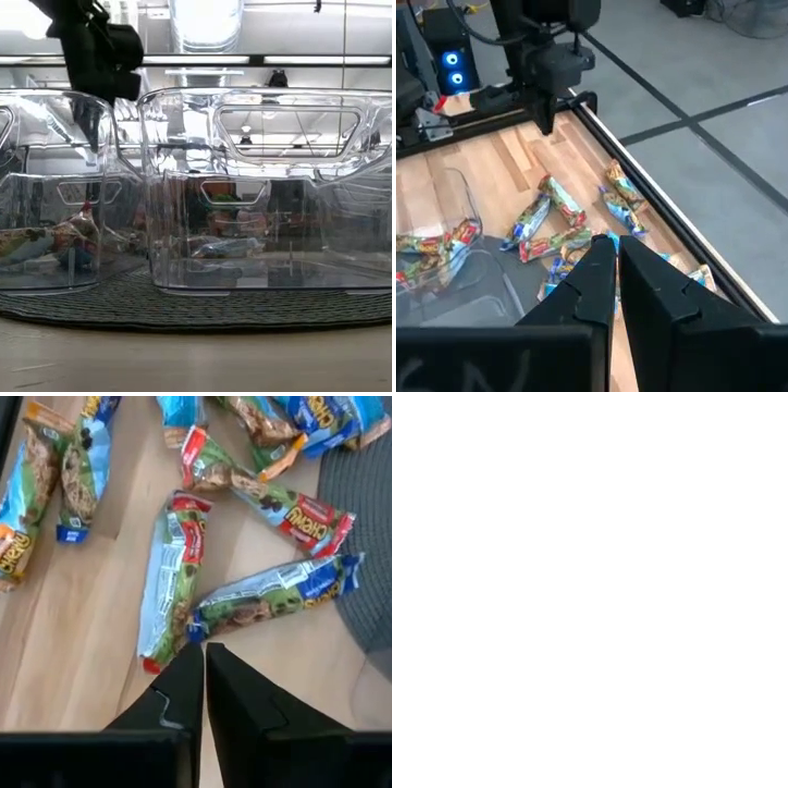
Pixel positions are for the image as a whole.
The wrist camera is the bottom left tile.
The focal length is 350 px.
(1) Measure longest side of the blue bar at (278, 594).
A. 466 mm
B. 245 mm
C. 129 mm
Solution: C
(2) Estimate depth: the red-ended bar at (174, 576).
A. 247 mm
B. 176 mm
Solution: A
